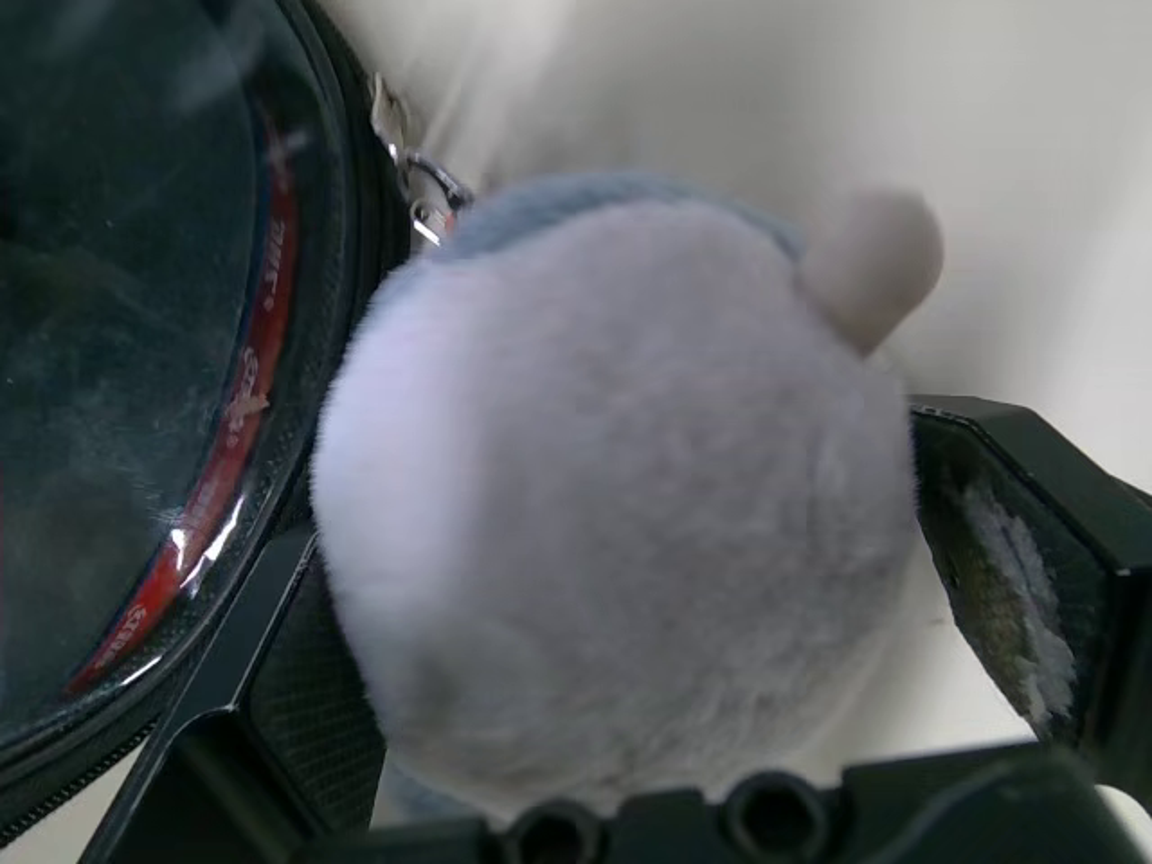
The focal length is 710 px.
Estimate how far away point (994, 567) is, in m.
0.070
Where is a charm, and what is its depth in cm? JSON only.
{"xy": [630, 486], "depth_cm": 6.6}
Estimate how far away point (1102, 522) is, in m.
0.060
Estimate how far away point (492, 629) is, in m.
0.067
